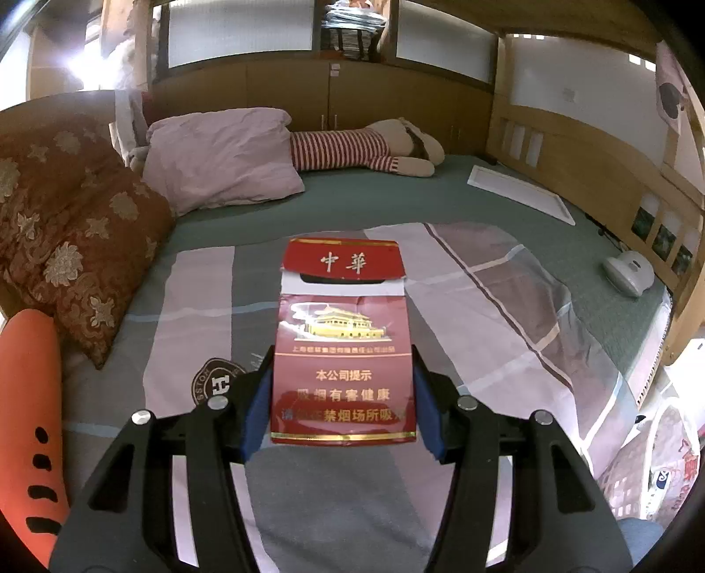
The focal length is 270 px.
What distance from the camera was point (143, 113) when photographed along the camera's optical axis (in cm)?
70.1

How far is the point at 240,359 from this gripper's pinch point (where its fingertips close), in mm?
237

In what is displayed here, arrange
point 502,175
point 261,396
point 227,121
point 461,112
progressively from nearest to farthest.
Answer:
point 261,396, point 227,121, point 502,175, point 461,112

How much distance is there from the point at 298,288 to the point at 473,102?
174.5cm

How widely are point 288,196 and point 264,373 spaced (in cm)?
70.5

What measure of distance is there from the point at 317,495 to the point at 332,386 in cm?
19.4

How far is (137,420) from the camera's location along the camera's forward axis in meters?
0.058

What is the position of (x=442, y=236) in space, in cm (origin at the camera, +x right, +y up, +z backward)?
(22.6, 10.6, -57.4)

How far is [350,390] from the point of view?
0.097 meters

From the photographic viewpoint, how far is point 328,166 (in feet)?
3.012

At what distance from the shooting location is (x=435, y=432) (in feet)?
0.229

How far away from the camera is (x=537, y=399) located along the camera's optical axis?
269 mm

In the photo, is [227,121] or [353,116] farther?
[353,116]

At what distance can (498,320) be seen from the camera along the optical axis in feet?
1.262

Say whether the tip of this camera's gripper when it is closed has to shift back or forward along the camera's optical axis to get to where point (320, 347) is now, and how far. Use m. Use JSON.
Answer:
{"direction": "back", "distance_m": 0.027}

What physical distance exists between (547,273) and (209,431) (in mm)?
638

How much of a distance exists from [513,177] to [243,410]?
1532 mm

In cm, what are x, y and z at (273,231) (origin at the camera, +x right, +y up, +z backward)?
(-14.8, 11.3, -57.1)

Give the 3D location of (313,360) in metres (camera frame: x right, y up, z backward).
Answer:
(-0.011, -0.030, -0.101)

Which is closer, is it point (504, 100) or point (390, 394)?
point (390, 394)

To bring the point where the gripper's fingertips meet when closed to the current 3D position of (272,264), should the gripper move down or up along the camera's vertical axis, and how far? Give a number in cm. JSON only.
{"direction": "up", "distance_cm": 6.9}

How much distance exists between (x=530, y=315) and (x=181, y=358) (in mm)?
556

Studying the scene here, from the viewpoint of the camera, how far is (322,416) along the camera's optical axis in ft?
0.302

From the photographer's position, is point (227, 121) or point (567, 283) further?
point (227, 121)

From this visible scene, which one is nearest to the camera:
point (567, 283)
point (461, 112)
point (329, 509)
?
point (329, 509)

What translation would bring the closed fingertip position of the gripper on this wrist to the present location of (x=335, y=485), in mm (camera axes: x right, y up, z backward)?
(-6, -161, -78)

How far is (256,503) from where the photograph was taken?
7.32 inches
